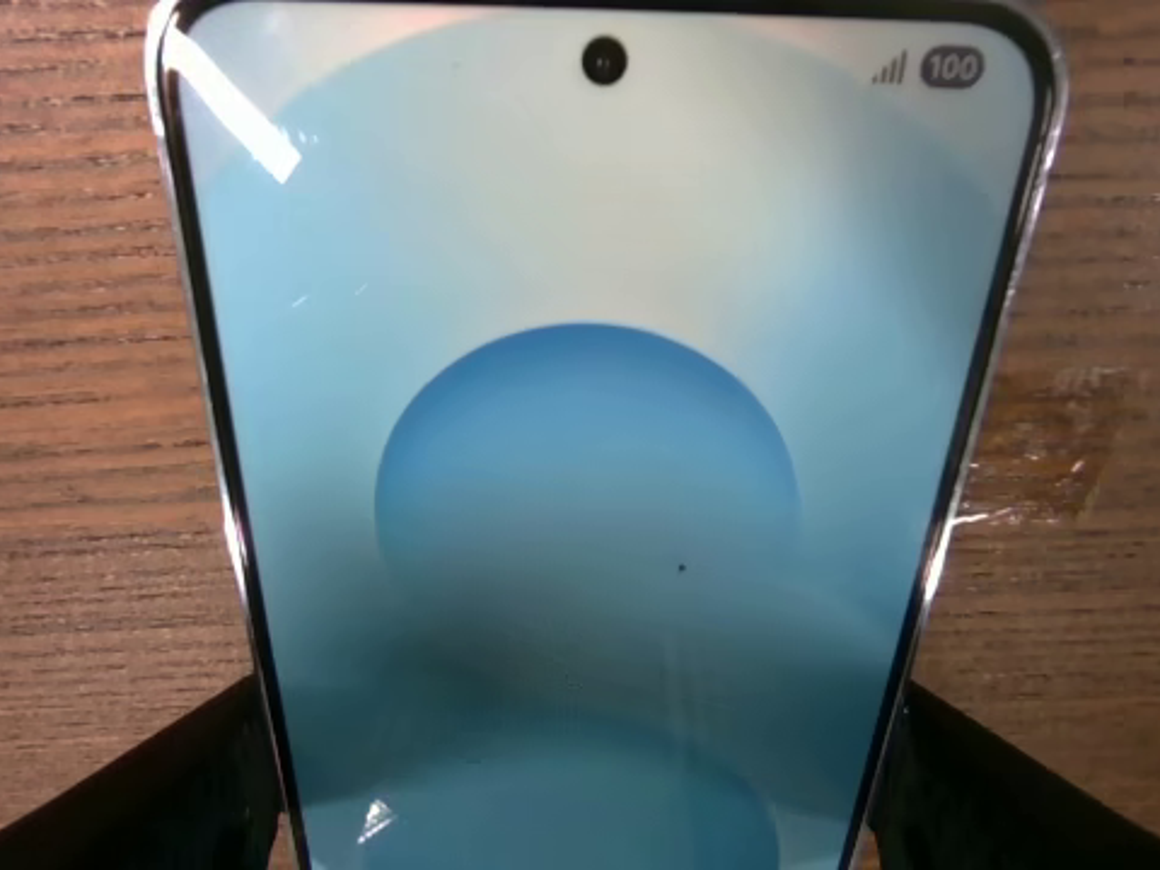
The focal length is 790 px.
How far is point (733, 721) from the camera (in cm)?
8.7
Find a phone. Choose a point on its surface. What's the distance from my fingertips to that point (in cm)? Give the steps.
Where the fingertips would meet: pixel (576, 715), depth ≈ 9.5 cm
Phone: pixel (600, 240), depth ≈ 6.8 cm
Forward = object depth − fingertip depth = 6.8 − 9.5 = -2.7 cm
Right of the fingertips ≈ 0.2 cm
Down from the fingertips ≈ -5.1 cm
Total distance = √(forward² + right² + down²) = √((-2.7)² + 0.2² + (-5.1)²) = 5.8 cm
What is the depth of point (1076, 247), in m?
0.08
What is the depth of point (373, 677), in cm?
8.3
